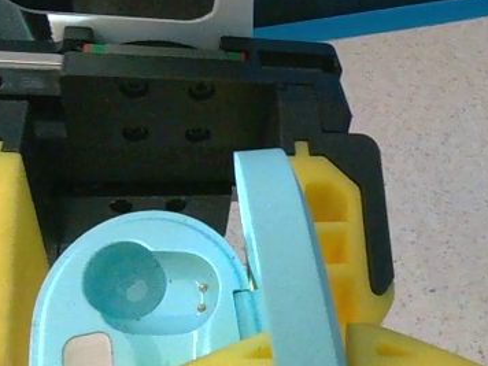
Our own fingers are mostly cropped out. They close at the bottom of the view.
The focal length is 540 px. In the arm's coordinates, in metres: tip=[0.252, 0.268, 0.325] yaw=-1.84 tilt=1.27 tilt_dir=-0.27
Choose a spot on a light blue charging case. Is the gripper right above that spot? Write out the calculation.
Light blue charging case: pixel (154, 280)
Spot straight below the gripper: (326, 351)
Error right in the image ≈ -0.033 m
Error up in the image ≈ 0.015 m
Image right, in the arm's axes = (cos(yaw), sin(yaw)) = (cos(-1.84), sin(-1.84)) = (-0.266, -0.964)
Image up, in the arm's axes = (-sin(yaw), cos(yaw)) = (0.964, -0.266)
Move = error right × image right + error up × image up = -0.033 × (-0.266, -0.964) + 0.015 × (0.964, -0.266) = (0.023, 0.028) m
Target = tip + move = (0.252, 0.268) + (0.023, 0.028) = (0.275, 0.296) m
Distance to move = √(0.023² + 0.028²) = 0.036 m
Lined up (within 0.02 m)? 0.036 ≥ 0.02, so no
